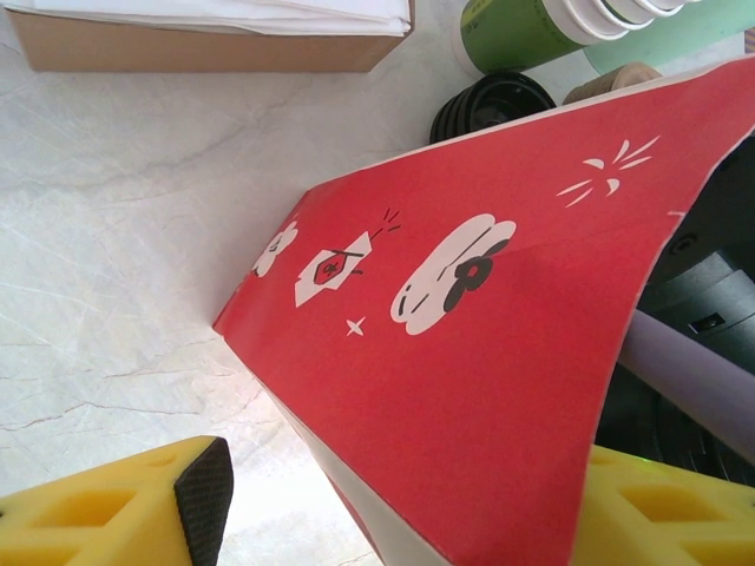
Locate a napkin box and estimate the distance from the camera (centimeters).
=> (214, 35), 23.4 cm
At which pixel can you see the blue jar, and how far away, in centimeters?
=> Not visible.
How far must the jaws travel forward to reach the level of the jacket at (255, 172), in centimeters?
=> Not visible.
